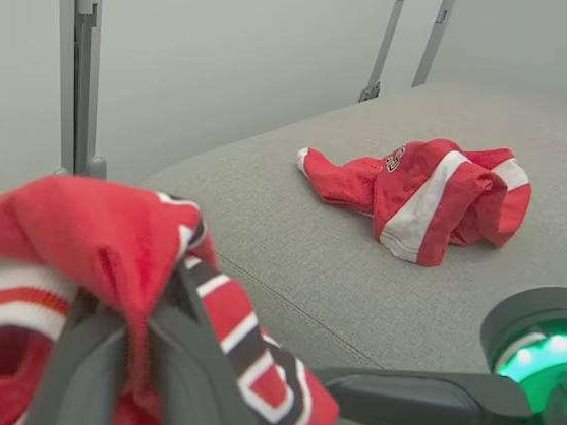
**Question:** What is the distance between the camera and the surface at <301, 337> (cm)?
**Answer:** 46 centimeters

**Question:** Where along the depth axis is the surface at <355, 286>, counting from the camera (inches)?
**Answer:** 19 inches

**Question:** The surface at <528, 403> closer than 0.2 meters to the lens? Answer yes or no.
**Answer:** Yes

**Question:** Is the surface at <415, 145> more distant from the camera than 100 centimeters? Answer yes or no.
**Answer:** No

